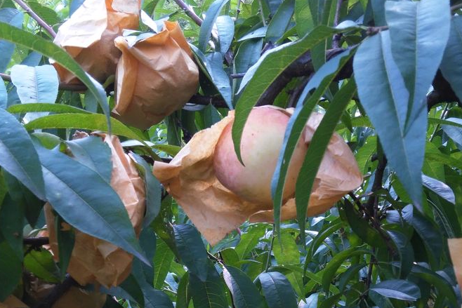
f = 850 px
The camera sees the brown paper fruit bag @ column 228, row 204 at a depth of 25.7 in.
